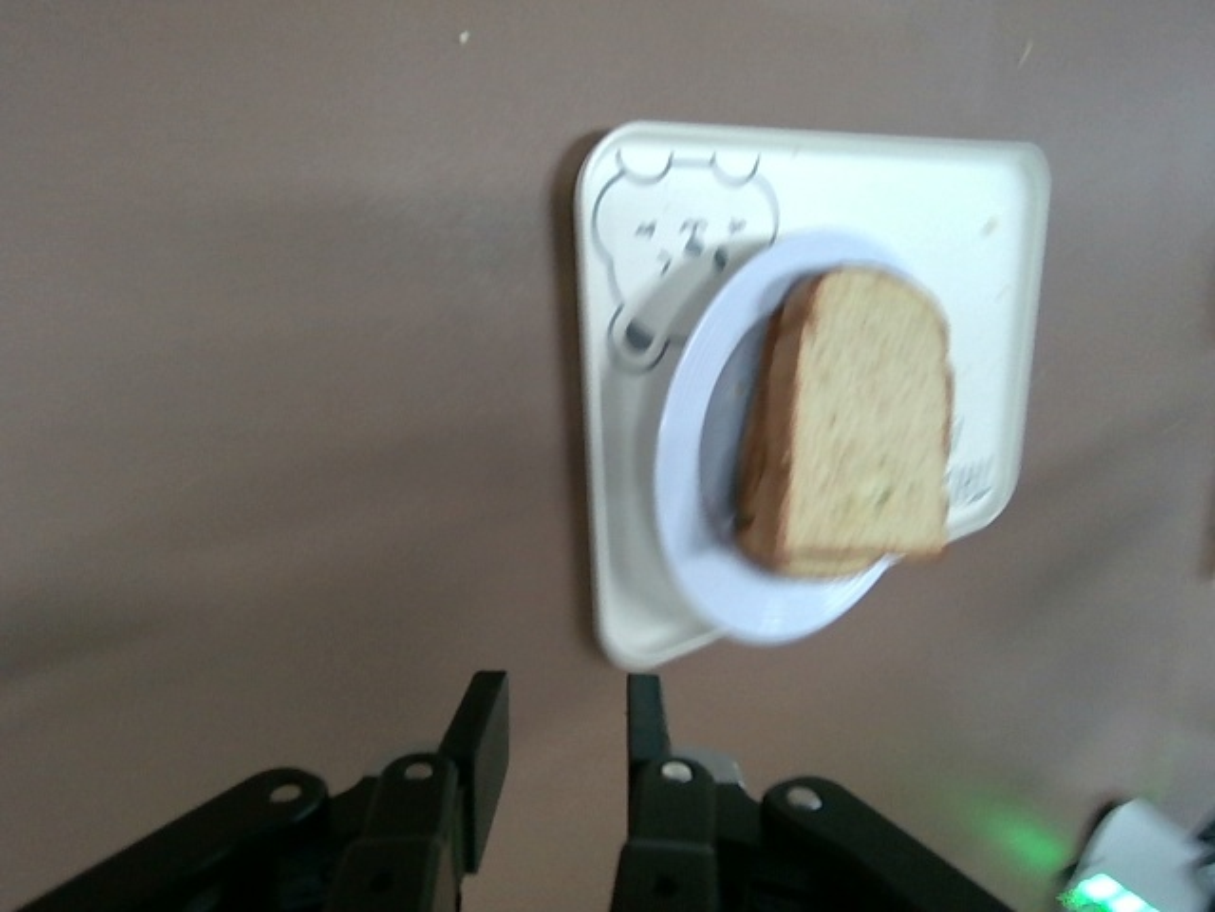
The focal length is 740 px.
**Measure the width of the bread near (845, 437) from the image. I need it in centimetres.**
It's about 10.6 cm across.

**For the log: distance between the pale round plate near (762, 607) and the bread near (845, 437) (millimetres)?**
That's roughly 108 mm.

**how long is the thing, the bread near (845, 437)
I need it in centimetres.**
Roughly 15.1 cm at its longest.

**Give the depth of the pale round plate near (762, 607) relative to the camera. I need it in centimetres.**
I'd estimate 40.4 cm.

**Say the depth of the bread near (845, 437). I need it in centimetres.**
Depth: 35.4 cm.

